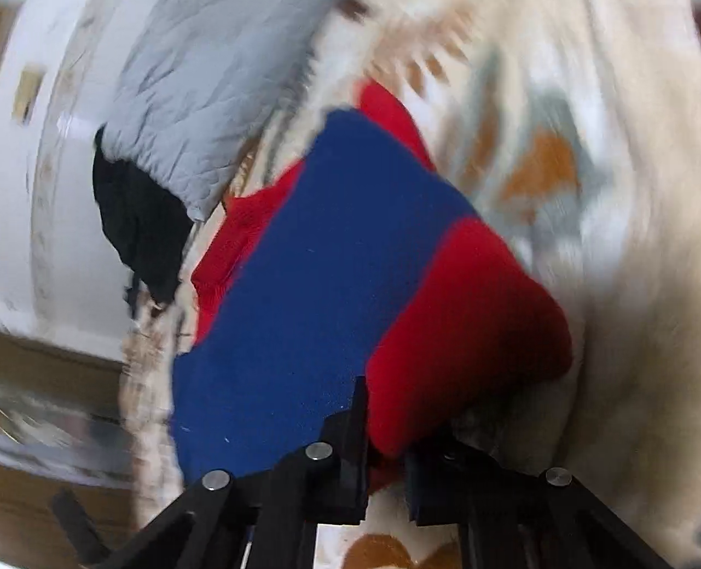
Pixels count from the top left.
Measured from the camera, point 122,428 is 44 in away.
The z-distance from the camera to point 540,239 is 4 in.
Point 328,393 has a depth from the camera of 6 in.
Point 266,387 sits 8 in from the camera.
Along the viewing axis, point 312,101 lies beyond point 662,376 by 11 in.
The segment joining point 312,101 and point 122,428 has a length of 58 in.
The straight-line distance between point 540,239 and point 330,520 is 4 in.
